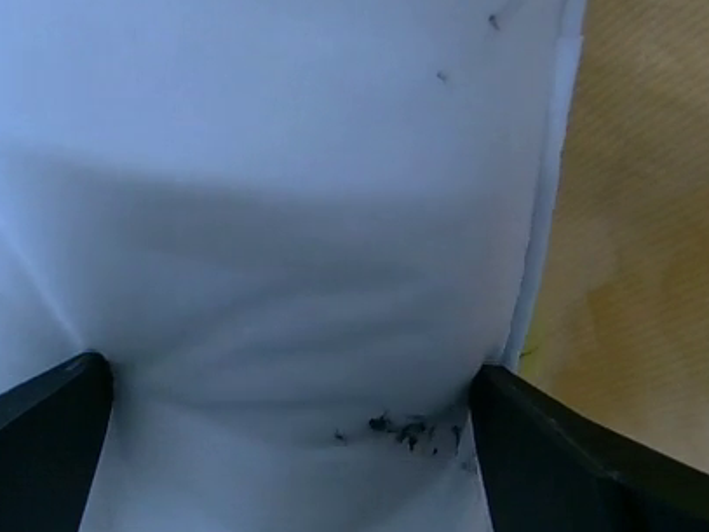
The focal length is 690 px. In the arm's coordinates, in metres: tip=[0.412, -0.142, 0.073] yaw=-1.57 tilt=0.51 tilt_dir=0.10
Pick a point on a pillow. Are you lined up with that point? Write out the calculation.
Pillow: pixel (213, 135)
Going straight down, the gripper lands at: (288, 373)
Error right in the image ≈ -0.014 m
Error up in the image ≈ 0.051 m
Image right, in the arm's axes = (cos(yaw), sin(yaw)) = (cos(-1.57), sin(-1.57)) = (0.001, -1.000)
Image up, in the arm's axes = (-sin(yaw), cos(yaw)) = (1.000, 0.001)
Move = error right × image right + error up × image up = -0.014 × (0.001, -1.000) + 0.051 × (1.000, 0.001) = (0.051, 0.014) m
New position = tip + move = (0.412, -0.142) + (0.051, 0.014) = (0.463, -0.128) m
Distance to move = √(0.051² + 0.014²) = 0.053 m
Lined up (within 0.02 m)? 0.053 ≥ 0.02, so no
